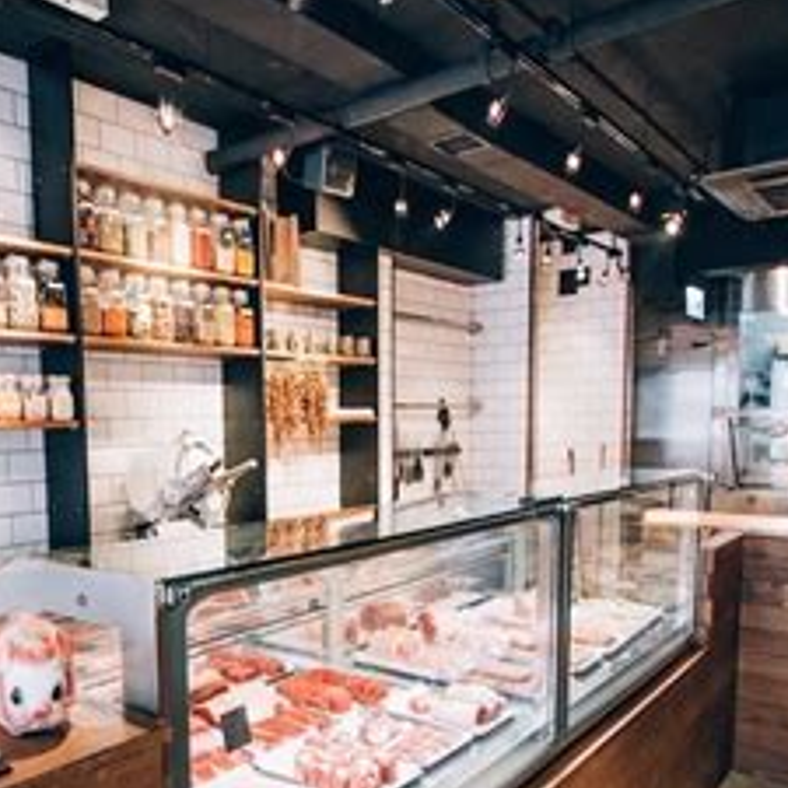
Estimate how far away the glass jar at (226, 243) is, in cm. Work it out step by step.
Opposite edges: (224, 213), (225, 273)
Physical size ≈ 31.5 cm
Apparent size = √((225 − 224)² + (273 − 213)²) = 60 px
Focal length ≈ 780 px
Distance = focal length × physical size / apparent size = 780 × 31.5 / 60 = 409.5 cm
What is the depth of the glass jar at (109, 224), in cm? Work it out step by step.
Opposite edges: (109, 185), (112, 252)
Physical size ≈ 31.0 cm
Apparent size = √((112 − 109)² + (252 − 185)²) = 67 px
Distance = focal length × physical size / apparent size = 780 × 31.0 / 67 = 360.9 cm
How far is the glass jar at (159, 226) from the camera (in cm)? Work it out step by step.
Opposite edges: (156, 197), (159, 263)
Physical size ≈ 32.3 cm
Apparent size = √((159 − 156)² + (263 − 197)²) = 66 px
Distance = focal length × physical size / apparent size = 780 × 32.3 / 66 = 381.7 cm
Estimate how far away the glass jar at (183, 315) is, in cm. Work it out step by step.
Opposite edges: (181, 281), (185, 342)
Physical size ≈ 30.7 cm
Apparent size = √((185 − 181)² + (342 − 281)²) = 61 px
Distance = focal length × physical size / apparent size = 780 × 30.7 / 61 = 392.6 cm
